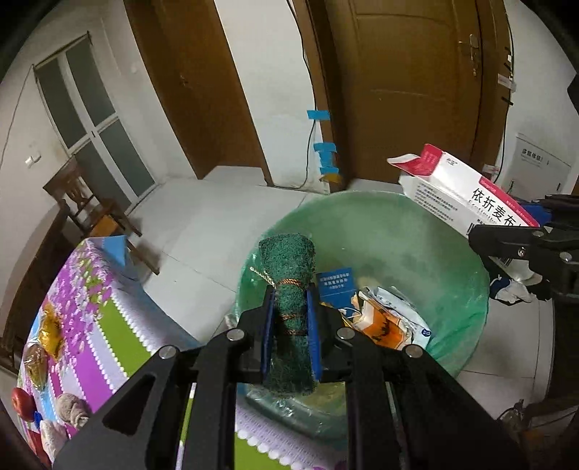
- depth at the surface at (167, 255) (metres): 1.36
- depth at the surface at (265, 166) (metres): 1.46
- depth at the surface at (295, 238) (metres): 0.13
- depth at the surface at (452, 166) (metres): 0.13
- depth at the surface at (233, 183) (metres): 1.74
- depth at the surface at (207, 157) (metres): 1.93
